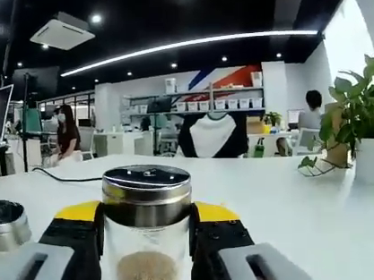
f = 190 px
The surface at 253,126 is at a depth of 286.9 cm.
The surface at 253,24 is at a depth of 327.9 cm.
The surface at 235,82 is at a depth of 498.1 cm.
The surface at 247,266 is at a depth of 5.6 cm.
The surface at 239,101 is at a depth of 466.3 cm.
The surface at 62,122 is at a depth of 197.0 cm.
